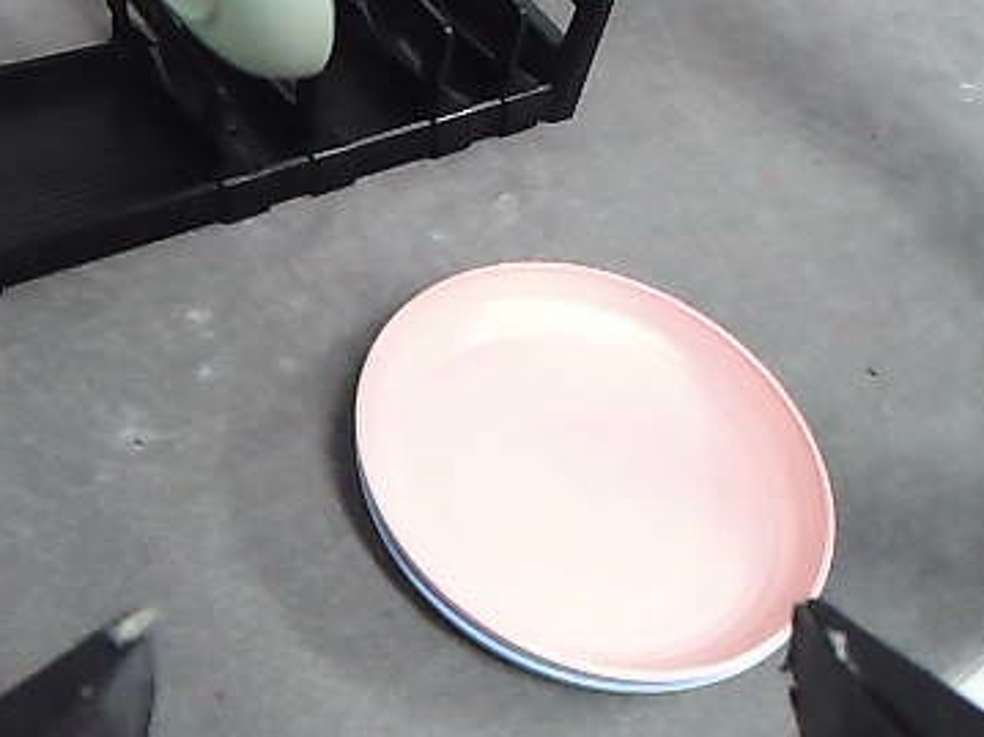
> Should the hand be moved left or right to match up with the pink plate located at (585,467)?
right
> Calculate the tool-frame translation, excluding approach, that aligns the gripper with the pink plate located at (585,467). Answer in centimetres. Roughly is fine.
right: 5 centimetres, down: 16 centimetres
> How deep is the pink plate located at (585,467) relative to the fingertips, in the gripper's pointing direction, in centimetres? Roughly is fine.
37 centimetres
